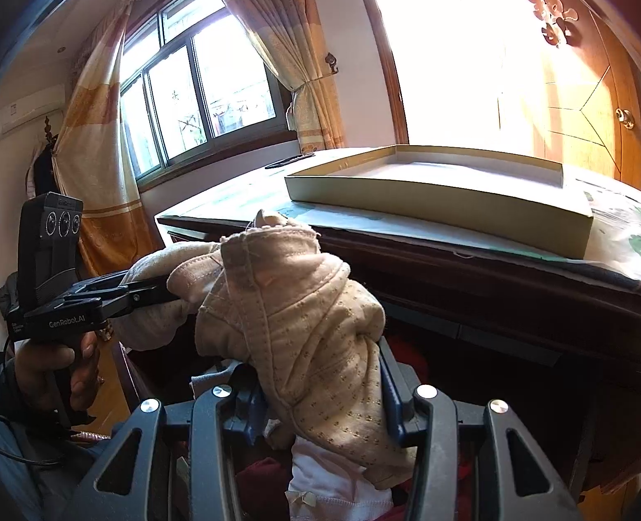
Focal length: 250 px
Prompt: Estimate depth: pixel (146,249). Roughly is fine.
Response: Somewhere near 1.84 m.

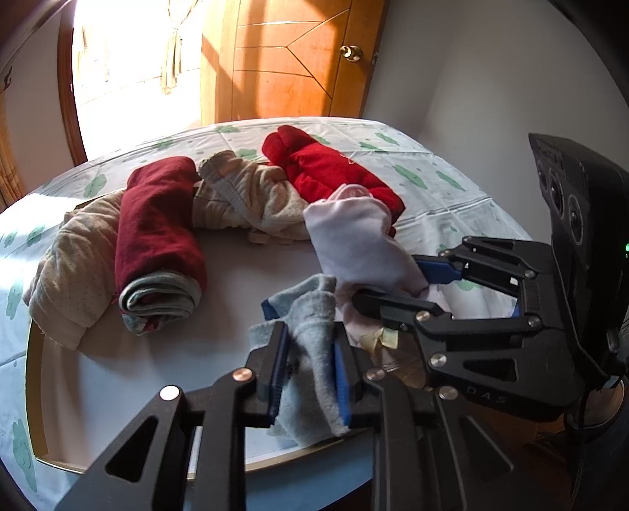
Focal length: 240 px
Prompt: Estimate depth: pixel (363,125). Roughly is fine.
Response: Somewhere near 0.57 m.

